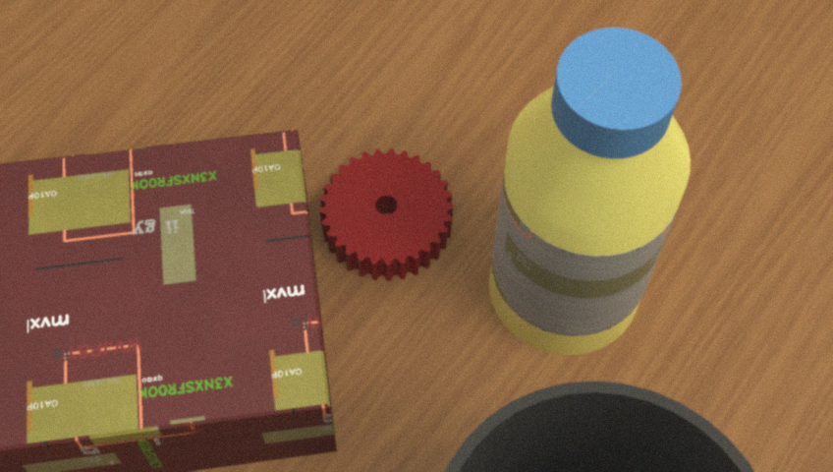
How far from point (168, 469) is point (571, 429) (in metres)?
0.122

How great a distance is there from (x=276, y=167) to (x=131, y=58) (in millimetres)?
100

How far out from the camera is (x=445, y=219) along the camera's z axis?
39.1 cm

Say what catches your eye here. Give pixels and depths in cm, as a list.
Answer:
- bottle [588,193]: 30.6 cm

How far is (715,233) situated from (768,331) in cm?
3.8

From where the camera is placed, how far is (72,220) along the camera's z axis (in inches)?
14.11

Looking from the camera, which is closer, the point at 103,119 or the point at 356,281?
the point at 356,281

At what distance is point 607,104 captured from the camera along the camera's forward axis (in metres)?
0.289

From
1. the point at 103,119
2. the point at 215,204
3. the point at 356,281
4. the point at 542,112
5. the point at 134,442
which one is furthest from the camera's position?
the point at 103,119

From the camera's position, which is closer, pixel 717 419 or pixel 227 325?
pixel 227 325

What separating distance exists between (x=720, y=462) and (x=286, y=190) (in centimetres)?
14.9

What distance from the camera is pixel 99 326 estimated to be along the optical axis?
0.342 metres

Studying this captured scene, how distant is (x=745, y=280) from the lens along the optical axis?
1.297 feet

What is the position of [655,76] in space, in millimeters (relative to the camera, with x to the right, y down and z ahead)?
(58, -38, 293)

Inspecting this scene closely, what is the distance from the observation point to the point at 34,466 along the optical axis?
340mm

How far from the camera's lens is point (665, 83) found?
0.292 m

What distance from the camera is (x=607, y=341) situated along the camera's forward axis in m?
0.381

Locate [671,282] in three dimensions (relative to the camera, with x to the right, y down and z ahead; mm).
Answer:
(83, 15, 395)
